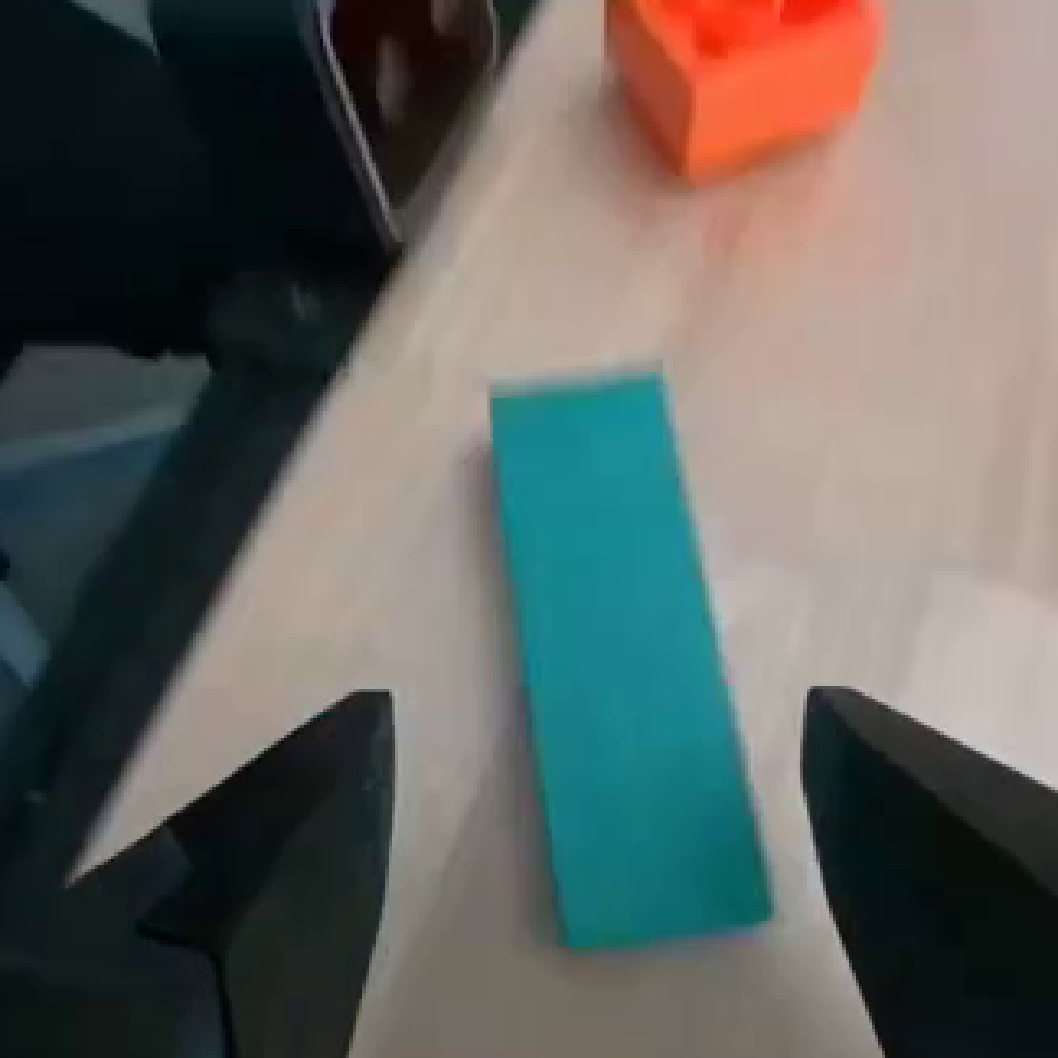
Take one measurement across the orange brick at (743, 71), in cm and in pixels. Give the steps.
Real size ≈ 3.9 cm
Opposite edges: (618, 71), (870, 71)
Size in pixels = 870 - 618 = 252 px
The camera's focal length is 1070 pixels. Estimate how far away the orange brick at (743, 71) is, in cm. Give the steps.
Distance = focal length × real size / size in pixels = 1070 × 3.9 / 252 = 16.6 cm
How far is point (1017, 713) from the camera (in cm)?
13.6
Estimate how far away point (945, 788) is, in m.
0.082
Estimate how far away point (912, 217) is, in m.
0.169
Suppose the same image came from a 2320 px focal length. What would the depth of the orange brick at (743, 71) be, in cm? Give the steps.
Distance = focal length × real size / size in pixels = 2320 × 3.9 / 252 = 35.9 cm
